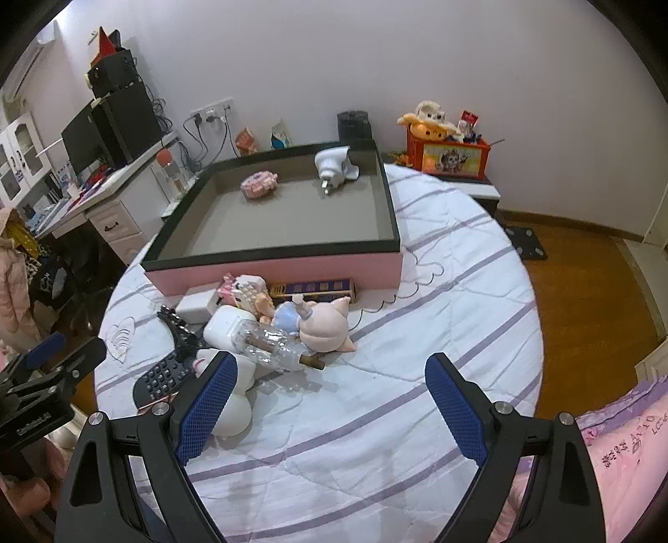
Operator: I'd like to know the distance between pixel [248, 79] and pixel [491, 178]. Report lengths in centimeters. Digits only.
Robot: 129.7
Operator: In this picture, how far from the camera is pixel [248, 79] (centimeters)? Digits only.
Robot: 82.0
Operator: Tell me the distance from the camera to pixel [402, 74]. Report lengths in centimeters. Digits only.
Robot: 76.9
Operator: the depth at pixel [491, 178] (centimeters)? Digits only.
Robot: 109.0
Operator: I'd like the distance from the camera to pixel [379, 291]. Report lengths in centimeters. Digits only.
Robot: 24.1
Operator: How far does the camera sit from pixel [350, 210] (centimeters)? Digits only.
Robot: 31.9
Operator: Estimate the camera's range to pixel [202, 230]. Report lengths in centimeters. Digits only.
Robot: 34.4
